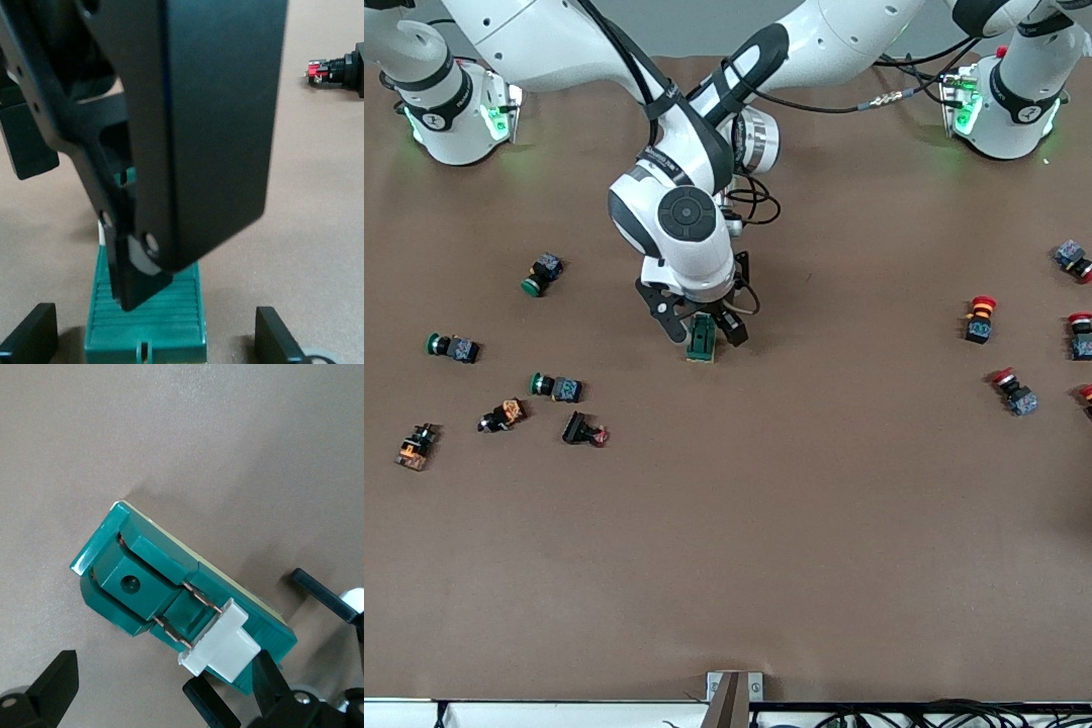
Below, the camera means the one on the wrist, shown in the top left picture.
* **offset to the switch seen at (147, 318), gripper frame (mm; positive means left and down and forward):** 1, -21, -39
